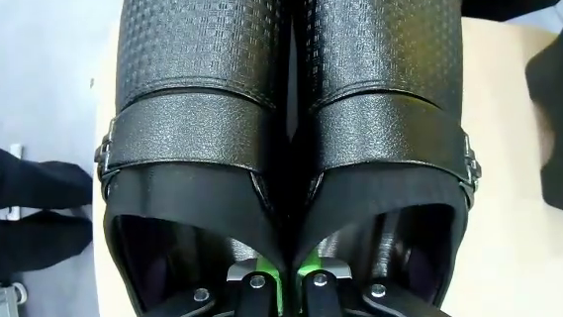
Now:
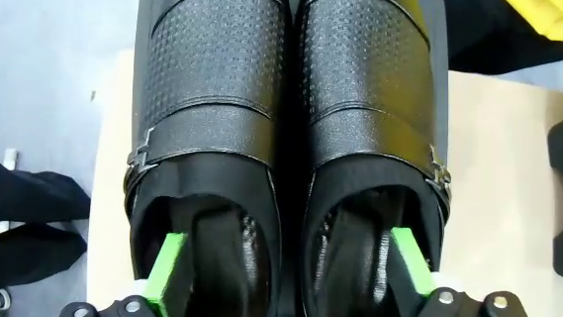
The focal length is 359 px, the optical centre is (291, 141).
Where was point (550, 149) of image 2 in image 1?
[529, 81]
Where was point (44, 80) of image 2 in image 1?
[41, 74]
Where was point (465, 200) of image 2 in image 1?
hidden
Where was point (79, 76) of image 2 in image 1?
[76, 66]
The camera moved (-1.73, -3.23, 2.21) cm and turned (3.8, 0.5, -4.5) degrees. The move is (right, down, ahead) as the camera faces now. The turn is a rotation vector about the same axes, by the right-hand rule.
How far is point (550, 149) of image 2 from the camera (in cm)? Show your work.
In image 1: (529, 81)
Lens distortion: too large to triangulate
Depth ≈ 33.4 cm
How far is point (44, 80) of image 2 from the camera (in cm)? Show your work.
In image 1: (41, 74)
Lens distortion: too large to triangulate
Depth ≈ 125.3 cm
